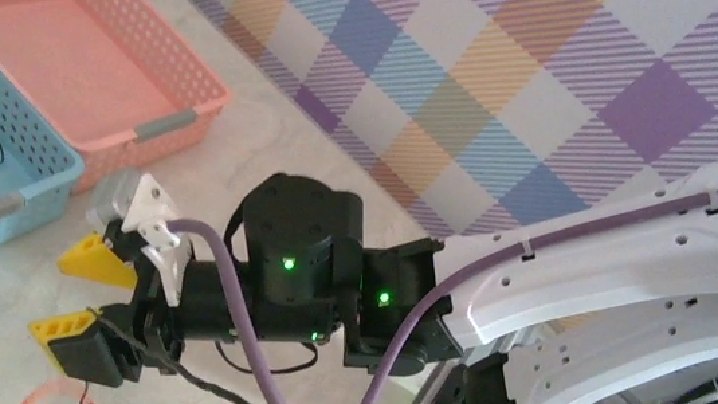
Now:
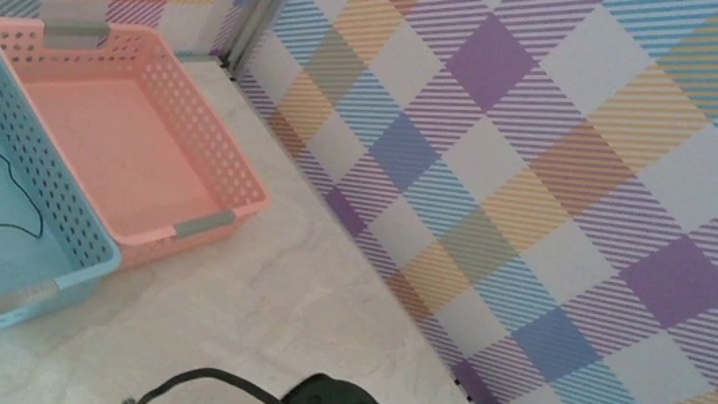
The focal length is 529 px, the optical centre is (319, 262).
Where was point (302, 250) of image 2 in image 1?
[276, 148]
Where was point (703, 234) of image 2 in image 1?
[677, 54]
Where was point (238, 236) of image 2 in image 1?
[207, 142]
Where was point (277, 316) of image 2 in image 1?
hidden
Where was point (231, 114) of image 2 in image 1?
[181, 23]
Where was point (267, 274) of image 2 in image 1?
[243, 175]
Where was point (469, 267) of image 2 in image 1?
[447, 141]
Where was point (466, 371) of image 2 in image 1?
hidden
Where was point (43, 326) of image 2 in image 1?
[23, 247]
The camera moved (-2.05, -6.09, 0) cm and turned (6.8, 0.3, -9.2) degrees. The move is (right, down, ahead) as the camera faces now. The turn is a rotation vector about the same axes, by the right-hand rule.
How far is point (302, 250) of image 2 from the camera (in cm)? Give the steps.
Same point in image 1: (276, 148)
Lens distortion: small
With the camera's turn undone = (276, 148) rotated by (-6.8, -0.3, 9.2) degrees = (288, 207)
Shift in y = 207 - 250 = -43 px
Pixels from centre = 207 - 262 = -55 px
Depth = (focal length * move down - pixels from centre * move ahead) / shift = (529 * (-6.09) - (-55) * 0) / (-43) = (-3221.61 - 0) / (-43) = -3221.61 / (-43) = 74.9 cm
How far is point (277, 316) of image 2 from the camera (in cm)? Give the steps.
Same point in image 1: hidden, so can't triangulate
Depth: about 64.8 cm
